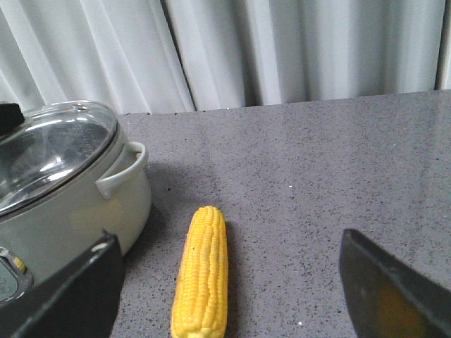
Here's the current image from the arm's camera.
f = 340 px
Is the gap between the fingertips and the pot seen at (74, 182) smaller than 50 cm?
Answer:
yes
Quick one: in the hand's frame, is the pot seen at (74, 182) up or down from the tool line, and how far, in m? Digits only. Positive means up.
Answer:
-0.064
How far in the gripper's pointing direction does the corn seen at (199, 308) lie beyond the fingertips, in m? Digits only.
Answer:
0.130
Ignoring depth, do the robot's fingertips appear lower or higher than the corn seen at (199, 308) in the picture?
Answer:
higher
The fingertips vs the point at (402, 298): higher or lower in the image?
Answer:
higher
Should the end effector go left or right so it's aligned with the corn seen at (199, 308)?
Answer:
left
